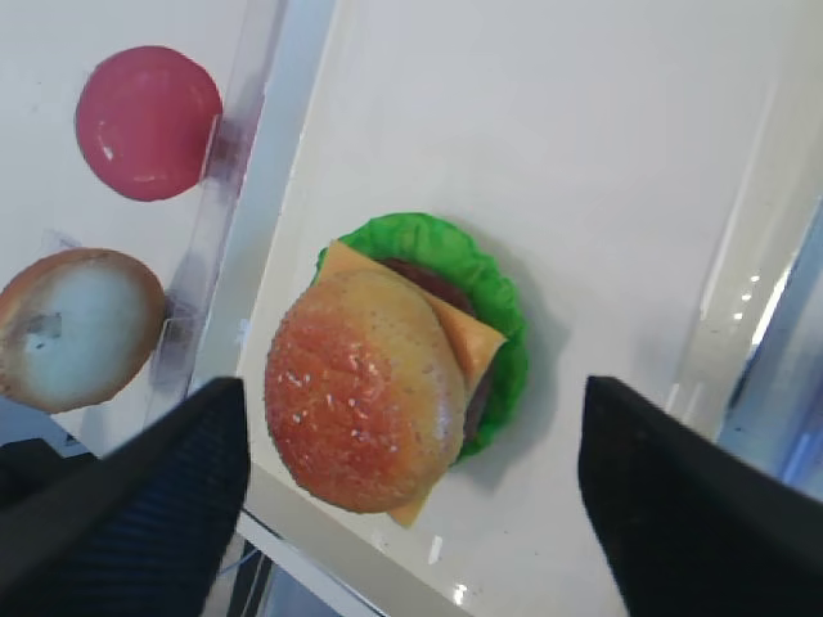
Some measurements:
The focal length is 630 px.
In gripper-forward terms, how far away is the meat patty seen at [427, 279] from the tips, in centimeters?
~13.6 cm

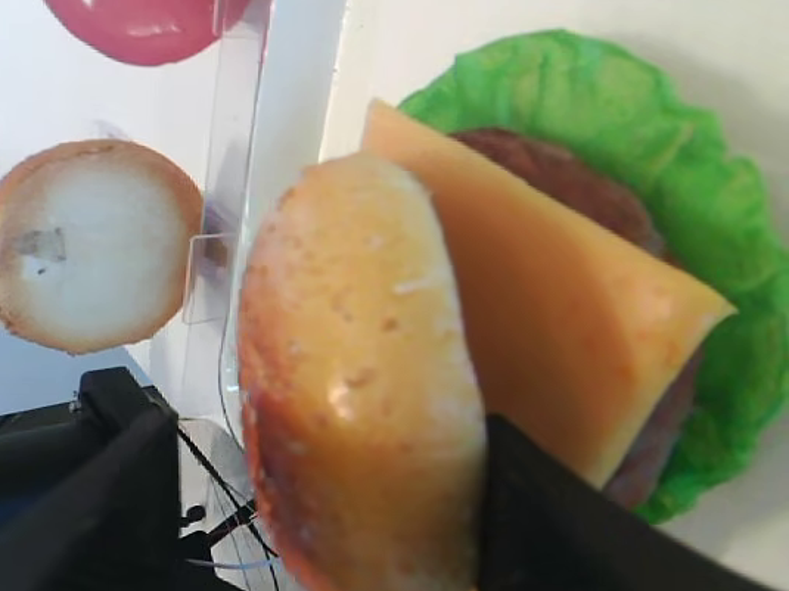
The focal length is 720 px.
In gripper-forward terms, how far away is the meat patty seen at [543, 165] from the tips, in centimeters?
~3.7 cm

